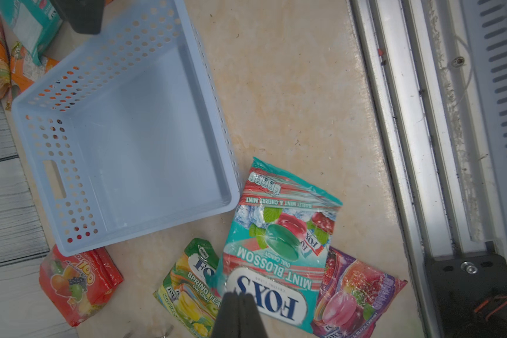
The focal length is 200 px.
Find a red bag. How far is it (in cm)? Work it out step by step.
Position in the image: (79, 279)
Opposite edges: (49, 298), (108, 254)
Apparent span = sqrt((108 - 49)^2 + (298 - 254)^2) = 74 px
True span: about 14.6 cm
Distance from the camera = focal length * true span / apparent span = 200 * 14.6 / 74 = 39.5 cm
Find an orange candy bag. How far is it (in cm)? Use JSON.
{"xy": [26, 72], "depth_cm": 37.5}
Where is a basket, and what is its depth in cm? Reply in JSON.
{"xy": [118, 120], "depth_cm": 34.8}
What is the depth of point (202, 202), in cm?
32.1
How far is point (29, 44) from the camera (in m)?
0.354
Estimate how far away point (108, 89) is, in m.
0.340
